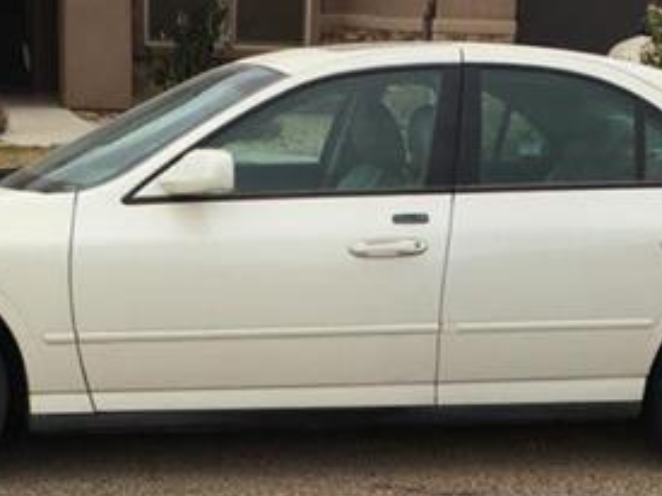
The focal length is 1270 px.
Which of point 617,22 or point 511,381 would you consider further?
point 617,22

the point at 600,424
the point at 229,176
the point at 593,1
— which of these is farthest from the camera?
the point at 593,1

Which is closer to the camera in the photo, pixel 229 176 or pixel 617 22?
pixel 229 176

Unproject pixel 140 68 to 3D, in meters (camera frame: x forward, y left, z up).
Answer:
(15.64, 2.33, 2.19)

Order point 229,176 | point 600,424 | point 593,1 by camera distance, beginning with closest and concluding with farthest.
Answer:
point 229,176 < point 600,424 < point 593,1

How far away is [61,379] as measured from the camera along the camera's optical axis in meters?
4.46

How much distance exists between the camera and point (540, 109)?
477 cm

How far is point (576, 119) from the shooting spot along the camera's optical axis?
189 inches

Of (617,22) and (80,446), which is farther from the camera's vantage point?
(617,22)

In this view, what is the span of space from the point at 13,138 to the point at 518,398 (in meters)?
8.61

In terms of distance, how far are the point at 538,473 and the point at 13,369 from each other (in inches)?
78.3

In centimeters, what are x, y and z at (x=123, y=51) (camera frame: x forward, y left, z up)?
(1469, 238, 225)

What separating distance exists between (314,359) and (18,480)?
116 centimetres

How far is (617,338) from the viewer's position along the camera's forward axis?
4690mm

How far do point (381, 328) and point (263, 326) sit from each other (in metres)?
0.42

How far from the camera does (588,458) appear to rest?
197 inches

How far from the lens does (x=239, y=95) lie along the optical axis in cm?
475

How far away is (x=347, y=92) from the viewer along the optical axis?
4758 mm

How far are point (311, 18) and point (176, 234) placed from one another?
12.5 metres

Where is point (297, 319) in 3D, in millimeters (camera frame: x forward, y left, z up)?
(4489, 118, -251)

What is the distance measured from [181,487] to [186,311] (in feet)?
2.19

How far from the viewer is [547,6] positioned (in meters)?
14.8

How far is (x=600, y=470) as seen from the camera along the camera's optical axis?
4868 mm
